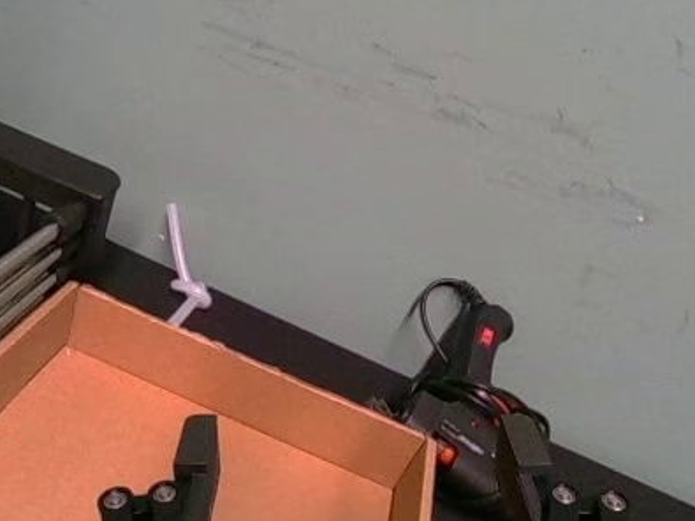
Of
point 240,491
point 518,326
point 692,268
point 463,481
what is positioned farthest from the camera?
point 518,326

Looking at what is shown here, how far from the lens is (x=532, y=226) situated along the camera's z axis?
407mm

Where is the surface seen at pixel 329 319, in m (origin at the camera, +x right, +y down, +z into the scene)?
(-0.012, 0.038, 0.460)

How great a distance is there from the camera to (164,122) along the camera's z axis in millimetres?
424

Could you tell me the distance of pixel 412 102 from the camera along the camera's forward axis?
388mm

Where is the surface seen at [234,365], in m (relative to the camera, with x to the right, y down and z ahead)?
(-0.057, 0.052, 0.351)

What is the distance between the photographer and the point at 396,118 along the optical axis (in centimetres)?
39.3

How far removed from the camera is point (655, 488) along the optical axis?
47.1 cm

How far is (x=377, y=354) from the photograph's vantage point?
18.30 inches

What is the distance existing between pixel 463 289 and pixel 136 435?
8.21 inches

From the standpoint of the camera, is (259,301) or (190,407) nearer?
(190,407)

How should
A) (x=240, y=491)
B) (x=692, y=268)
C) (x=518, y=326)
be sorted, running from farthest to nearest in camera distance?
(x=518, y=326) > (x=692, y=268) > (x=240, y=491)

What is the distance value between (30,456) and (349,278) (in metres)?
0.212

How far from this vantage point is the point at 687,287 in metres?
0.406

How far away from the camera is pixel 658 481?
0.468m

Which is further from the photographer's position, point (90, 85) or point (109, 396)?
point (90, 85)

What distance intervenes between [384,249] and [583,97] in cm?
14.5

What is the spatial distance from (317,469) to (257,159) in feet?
0.603

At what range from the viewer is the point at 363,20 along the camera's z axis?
373mm

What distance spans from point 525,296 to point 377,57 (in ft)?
0.559

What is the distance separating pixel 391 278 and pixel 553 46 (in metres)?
0.167

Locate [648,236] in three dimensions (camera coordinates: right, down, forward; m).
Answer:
(0.172, -0.014, 0.397)

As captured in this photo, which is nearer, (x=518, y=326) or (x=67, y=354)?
(x=67, y=354)
